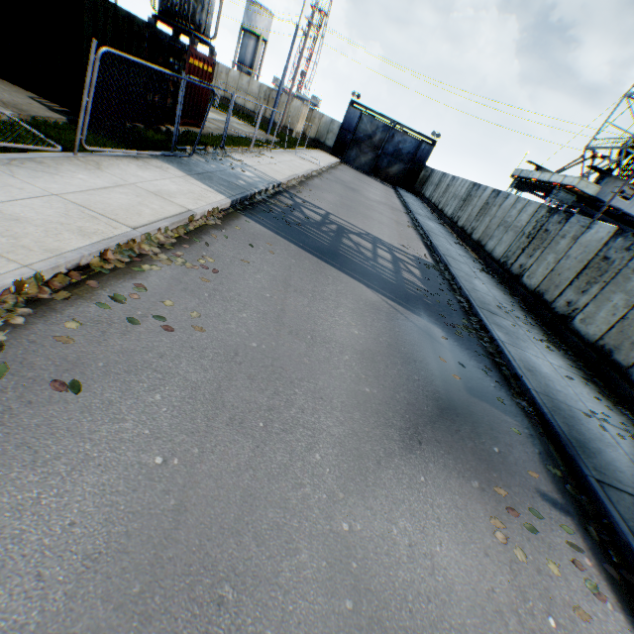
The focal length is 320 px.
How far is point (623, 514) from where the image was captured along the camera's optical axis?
4125 mm

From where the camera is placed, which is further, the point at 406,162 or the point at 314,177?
the point at 406,162

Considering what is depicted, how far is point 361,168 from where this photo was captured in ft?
130

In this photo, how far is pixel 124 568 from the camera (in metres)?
2.03

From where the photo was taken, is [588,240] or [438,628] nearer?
[438,628]

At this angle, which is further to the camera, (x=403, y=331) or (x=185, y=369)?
(x=403, y=331)

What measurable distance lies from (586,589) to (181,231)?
7.66 metres

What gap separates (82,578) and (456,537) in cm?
311

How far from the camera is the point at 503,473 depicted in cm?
418

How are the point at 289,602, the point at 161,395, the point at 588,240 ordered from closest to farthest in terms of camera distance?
the point at 289,602 < the point at 161,395 < the point at 588,240

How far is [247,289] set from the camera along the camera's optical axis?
5.45 metres

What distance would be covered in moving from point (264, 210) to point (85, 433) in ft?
27.0

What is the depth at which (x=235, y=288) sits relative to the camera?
5.32 m

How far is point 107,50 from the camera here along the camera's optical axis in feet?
19.5

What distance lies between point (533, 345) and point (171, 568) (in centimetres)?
936

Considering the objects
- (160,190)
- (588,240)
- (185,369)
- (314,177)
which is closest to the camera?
(185,369)

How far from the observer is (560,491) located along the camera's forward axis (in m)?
4.32

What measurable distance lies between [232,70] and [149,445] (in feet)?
139

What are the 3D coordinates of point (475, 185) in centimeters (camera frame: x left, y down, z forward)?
(-1106, -913, 2205)

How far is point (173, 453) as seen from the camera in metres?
2.74

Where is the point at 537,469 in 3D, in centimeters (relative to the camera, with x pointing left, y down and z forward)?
(-315, 218, 454)

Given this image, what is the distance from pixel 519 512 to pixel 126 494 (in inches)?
164

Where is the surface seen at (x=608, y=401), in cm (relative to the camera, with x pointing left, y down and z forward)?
(-668, 194, 726)
